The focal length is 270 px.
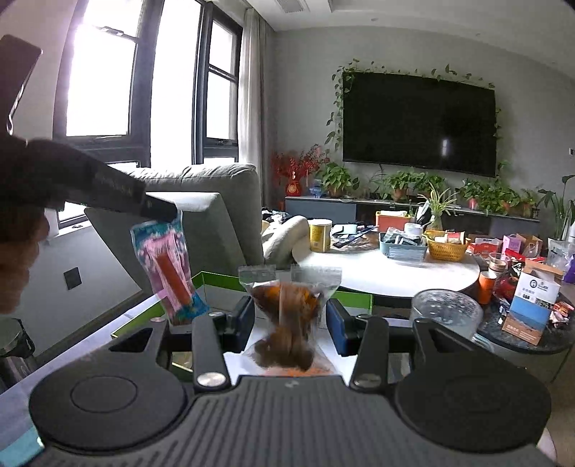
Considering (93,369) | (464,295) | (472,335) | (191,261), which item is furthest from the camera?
(191,261)

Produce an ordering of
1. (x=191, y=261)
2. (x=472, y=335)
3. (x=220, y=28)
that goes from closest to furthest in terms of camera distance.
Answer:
(x=472, y=335), (x=191, y=261), (x=220, y=28)

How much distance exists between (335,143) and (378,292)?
209.5cm

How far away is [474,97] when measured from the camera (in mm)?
1873

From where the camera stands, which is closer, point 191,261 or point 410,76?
point 191,261

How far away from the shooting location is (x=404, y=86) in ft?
6.84

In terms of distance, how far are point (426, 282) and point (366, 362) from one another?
2.629 ft

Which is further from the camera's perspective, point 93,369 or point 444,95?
point 444,95

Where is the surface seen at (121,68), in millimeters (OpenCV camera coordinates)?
(-983, -991, 1082)

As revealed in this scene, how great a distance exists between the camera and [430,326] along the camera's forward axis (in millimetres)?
82

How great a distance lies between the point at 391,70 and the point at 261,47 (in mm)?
1301

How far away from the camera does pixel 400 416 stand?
0.04m

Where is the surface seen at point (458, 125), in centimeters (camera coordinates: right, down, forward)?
(161.6, -108.4, 202.9)

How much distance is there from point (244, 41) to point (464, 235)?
248.8 centimetres

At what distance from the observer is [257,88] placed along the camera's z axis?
225.0 cm

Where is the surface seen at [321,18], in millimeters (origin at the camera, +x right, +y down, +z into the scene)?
(316, -2229, 2007)

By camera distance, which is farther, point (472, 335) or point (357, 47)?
point (357, 47)

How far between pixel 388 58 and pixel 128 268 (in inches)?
108.26

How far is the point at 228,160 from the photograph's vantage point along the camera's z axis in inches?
94.15

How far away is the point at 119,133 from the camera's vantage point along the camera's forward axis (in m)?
1.22

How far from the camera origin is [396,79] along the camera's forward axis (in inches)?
82.25

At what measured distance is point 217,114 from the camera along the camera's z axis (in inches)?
84.61

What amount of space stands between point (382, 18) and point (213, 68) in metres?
1.72
